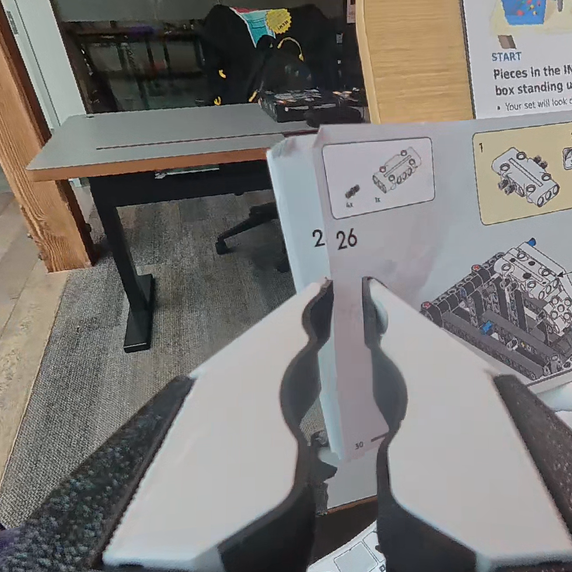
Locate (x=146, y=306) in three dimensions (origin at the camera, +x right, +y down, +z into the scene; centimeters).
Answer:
(-51.8, 10.2, 196.4)

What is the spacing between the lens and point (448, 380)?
89 millimetres

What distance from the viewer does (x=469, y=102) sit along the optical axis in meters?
0.204

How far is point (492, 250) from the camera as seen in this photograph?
198 mm

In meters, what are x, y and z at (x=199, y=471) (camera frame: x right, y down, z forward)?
(-0.013, 0.030, 0.076)

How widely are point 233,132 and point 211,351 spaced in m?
0.740

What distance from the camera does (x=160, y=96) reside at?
3634 millimetres

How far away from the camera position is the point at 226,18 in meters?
2.287

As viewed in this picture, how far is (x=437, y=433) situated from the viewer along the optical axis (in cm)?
7.7

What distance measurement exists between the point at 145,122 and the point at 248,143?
526 millimetres

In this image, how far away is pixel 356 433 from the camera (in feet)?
0.603

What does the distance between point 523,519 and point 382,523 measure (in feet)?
0.073

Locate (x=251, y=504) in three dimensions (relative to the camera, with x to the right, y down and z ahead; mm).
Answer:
(-5, 33, 69)

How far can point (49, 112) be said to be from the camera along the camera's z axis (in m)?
3.336

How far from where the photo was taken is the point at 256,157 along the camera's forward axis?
1438 mm
